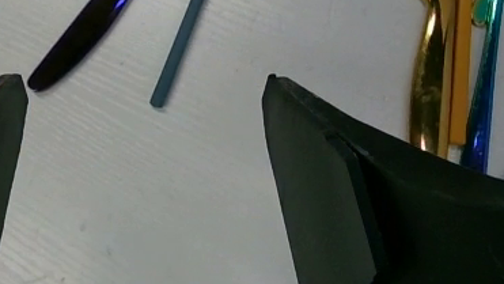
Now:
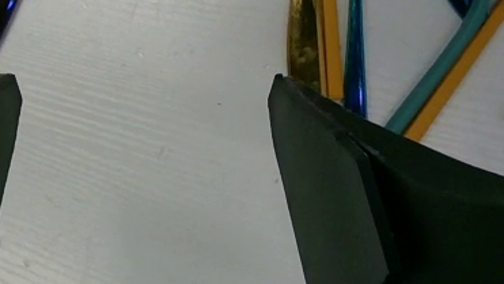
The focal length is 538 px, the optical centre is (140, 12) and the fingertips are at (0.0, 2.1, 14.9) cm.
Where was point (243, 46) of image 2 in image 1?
[364, 74]
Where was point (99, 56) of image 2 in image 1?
[214, 58]
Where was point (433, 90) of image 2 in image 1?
out of view
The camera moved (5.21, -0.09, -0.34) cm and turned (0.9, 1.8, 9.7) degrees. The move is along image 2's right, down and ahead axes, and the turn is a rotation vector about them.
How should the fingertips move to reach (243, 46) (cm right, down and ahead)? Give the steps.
Match in image 1: (364, 74)
Lens distortion: small
Without the rotation = (364, 74) rotated by (-0.9, -1.8, -9.7) degrees = (353, 45)
Parallax in x = 353 - 243 = 110 px
Pixels from centre = 353 - 140 = 213 px
Depth = (focal length · move right - pixels from centre · move ahead) / parallax = (538 · 5.21 - 213 · (-0.34)) / 110 = (2802.98 - (-72.42)) / 110 = 2875.4 / 110 = 26.1 cm
Right of the camera = (x - centre x) · depth / focal length = (243 - 140) · 26.1 / 538 = 5.0 cm
Down from the camera = (y - centre y) · depth / focal length = (46 - 12) · 26.1 / 538 = 1.6 cm
From the fingertips = (right, down, depth) - fingertips = (5.0, 1.6, 26.1) - (0.0, 2.1, 14.9) = (5.0, -0.5, 11.2) cm
If I closed now, would that point be between the fingertips? no
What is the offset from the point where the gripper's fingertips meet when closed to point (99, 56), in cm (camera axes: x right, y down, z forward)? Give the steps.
Match in image 1: (214, 58)
Lens distortion: small
Without the rotation = (214, 58) rotated by (-0.9, -1.8, -9.7) degrees = (204, 55)
Parallax in x = 204 - 99 = 105 px
Pixels from centre = 204 - 140 = 64 px
Depth = (focal length · move right - pixels from centre · move ahead) / parallax = (538 · 5.21 - 64 · (-0.34)) / 105 = (2802.98 - (-21.76)) / 105 = 2824.74 / 105 = 26.9 cm
Right of the camera = (x - centre x) · depth / focal length = (99 - 140) · 26.9 / 538 = -2.0 cm
Down from the camera = (y - centre y) · depth / focal length = (56 - 12) · 26.9 / 538 = 2.2 cm
From the fingertips = (right, down, depth) - fingertips = (-2.0, 2.2, 26.9) - (0.0, 2.1, 14.9) = (-2.0, 0.1, 12.0) cm
If I closed now, would that point be between the fingertips? no
